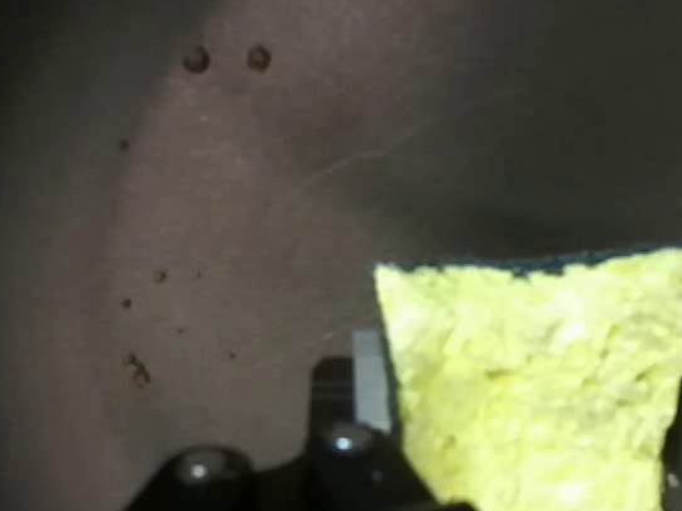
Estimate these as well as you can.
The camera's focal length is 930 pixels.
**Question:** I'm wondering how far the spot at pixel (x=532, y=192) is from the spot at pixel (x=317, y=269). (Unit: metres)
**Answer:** Best guess: 0.05 metres.

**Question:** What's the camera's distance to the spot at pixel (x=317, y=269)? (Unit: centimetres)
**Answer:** It's 20 centimetres away.

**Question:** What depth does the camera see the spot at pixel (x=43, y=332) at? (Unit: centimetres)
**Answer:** 21 centimetres from the camera.

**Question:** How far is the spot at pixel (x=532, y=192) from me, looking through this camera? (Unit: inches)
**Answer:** The camera is 8 inches from the spot at pixel (x=532, y=192).

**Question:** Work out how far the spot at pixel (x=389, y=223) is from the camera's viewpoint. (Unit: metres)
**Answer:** It's roughly 0.20 metres from the lens.

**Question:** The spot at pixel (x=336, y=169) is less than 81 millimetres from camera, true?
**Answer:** No

